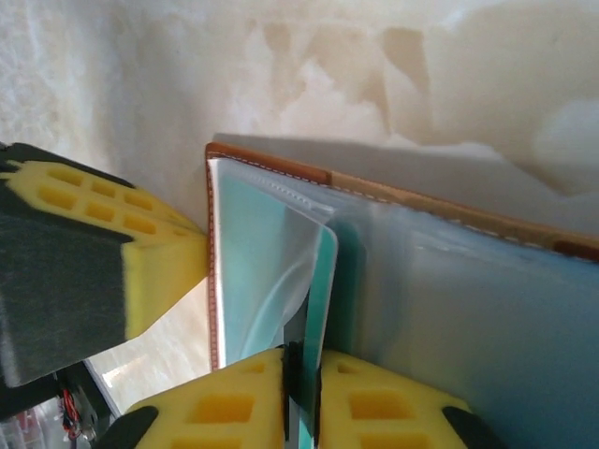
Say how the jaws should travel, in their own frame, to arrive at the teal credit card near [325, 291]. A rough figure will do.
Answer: 1 cm to the right, then 2 cm up, then 0 cm forward.
